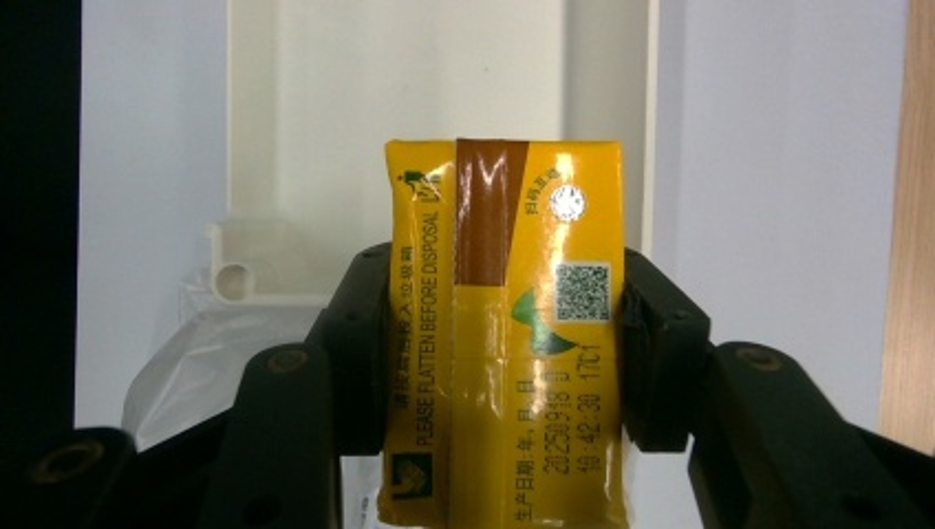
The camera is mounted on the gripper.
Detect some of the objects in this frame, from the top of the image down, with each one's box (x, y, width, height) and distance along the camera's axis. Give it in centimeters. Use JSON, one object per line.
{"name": "white plastic tray", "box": [209, 0, 439, 304], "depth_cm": 28.1}
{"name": "clear plastic bag", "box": [121, 271, 201, 179], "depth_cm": 21.6}

